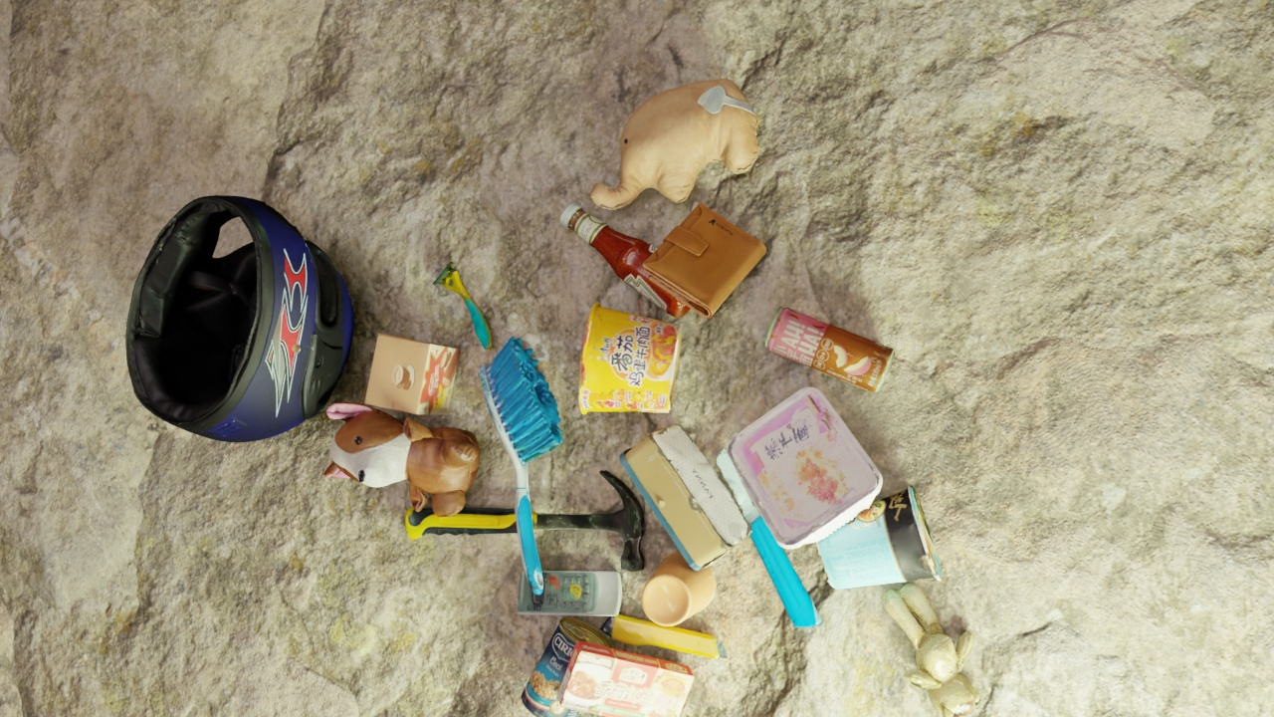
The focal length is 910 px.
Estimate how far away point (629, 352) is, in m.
1.06
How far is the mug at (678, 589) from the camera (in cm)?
108.5
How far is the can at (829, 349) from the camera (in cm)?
109.3
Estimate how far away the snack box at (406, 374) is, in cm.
120.0
